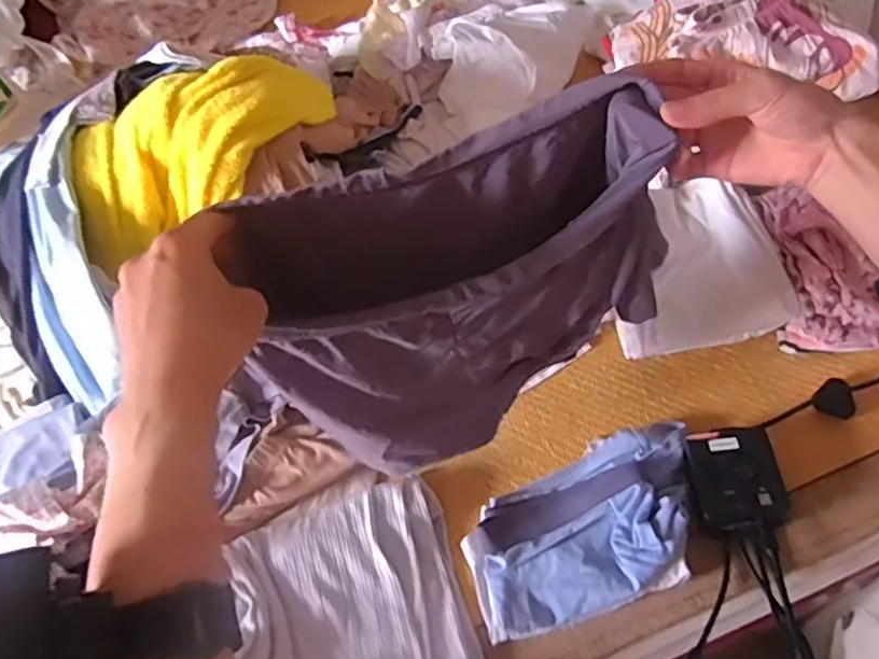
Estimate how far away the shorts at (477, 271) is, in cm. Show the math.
Opposite edges: (244, 369), (659, 226)
True span ≈ 30.4 cm
Span in the image = √((659 - 244)² + (369 - 226)²) = 439 px
Focal length ≈ 680 px
Depth = focal length × true span / span in the image = 680 × 30.4 / 439 = 47.1 cm
